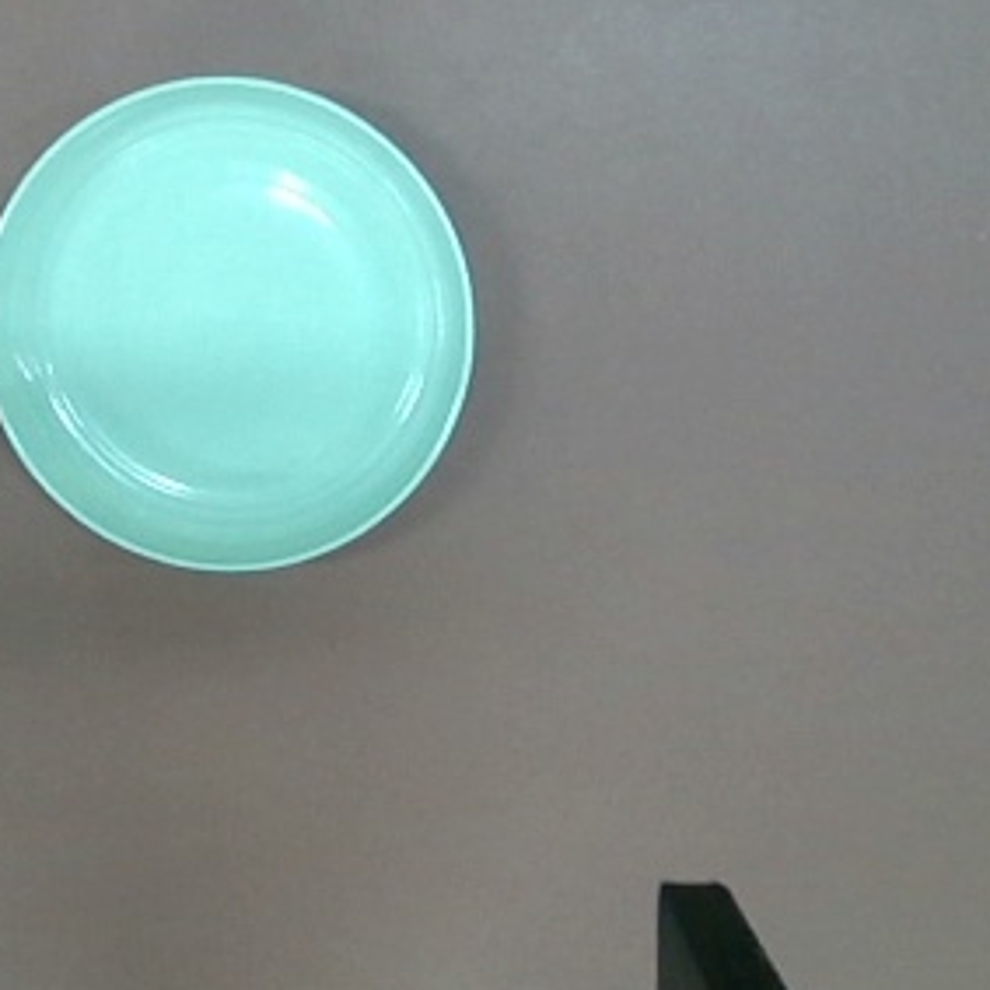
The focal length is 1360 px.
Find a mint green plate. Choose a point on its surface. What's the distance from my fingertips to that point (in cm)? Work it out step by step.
Where the fingertips would meet: at (258, 911), depth ≈ 16.4 cm
Mint green plate: at (225, 288), depth ≈ 55.5 cm
Forward = object depth - fingertip depth = 55.5 - 16.4 = 39.1 cm
Right of the fingertips ≈ -3.9 cm
Down from the fingertips ≈ -11.3 cm
Distance = sqrt(forward^2 + right^2 + down^2) = sqrt(39.1^2 + (-3.9)^2 + (-11.3)^2) = 40.9 cm
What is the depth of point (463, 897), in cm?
60.2
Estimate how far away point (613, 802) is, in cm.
59.0
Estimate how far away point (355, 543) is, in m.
0.575
